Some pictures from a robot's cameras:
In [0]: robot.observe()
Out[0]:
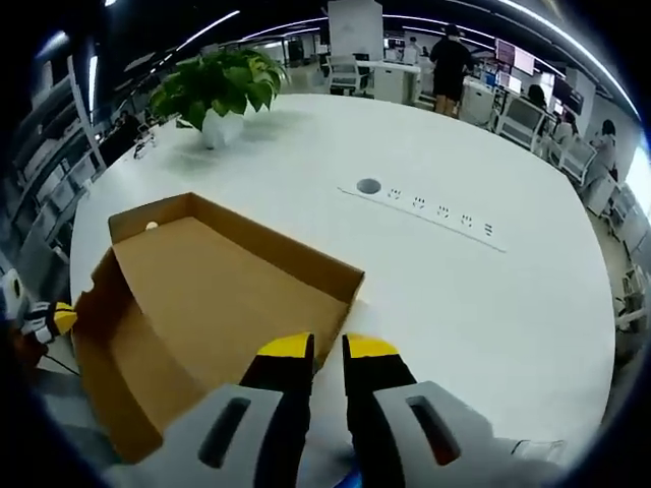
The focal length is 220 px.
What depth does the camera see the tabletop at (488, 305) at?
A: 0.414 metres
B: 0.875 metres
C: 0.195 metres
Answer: C
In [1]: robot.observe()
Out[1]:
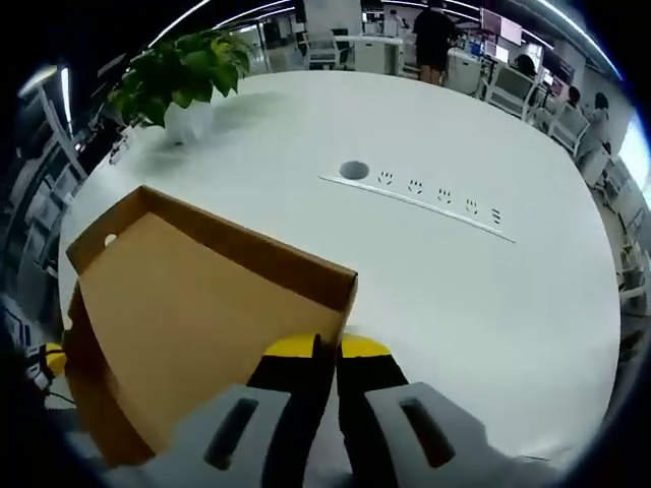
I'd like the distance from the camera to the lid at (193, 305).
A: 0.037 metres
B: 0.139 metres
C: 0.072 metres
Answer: B
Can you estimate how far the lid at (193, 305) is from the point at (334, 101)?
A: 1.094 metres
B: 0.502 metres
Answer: B
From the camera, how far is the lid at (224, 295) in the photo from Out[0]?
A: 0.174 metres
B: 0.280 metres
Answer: A
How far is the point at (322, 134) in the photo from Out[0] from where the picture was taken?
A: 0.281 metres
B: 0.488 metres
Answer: B
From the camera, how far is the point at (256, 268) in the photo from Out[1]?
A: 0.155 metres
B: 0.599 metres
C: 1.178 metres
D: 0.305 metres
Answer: A
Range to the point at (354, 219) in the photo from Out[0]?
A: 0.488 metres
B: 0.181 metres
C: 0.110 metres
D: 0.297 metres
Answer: D
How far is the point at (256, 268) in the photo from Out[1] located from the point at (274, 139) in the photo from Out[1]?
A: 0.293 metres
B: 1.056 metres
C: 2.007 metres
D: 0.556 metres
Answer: A
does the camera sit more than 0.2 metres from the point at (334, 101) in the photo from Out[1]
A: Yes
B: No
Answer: A
